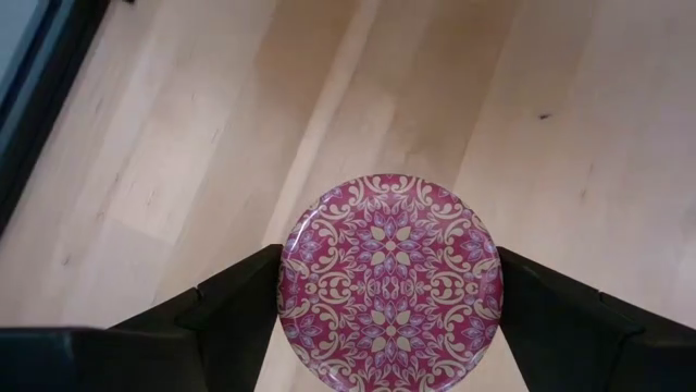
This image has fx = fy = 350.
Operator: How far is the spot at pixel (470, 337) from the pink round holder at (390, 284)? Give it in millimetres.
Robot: roughly 25 mm
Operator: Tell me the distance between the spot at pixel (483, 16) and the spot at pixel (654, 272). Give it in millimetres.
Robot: roughly 185 mm
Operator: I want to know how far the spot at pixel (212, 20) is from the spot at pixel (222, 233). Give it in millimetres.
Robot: roughly 133 mm
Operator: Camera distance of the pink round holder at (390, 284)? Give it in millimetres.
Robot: roughly 94 mm
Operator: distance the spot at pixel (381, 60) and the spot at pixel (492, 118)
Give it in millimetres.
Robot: roughly 77 mm
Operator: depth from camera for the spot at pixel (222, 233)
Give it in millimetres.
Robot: roughly 207 mm
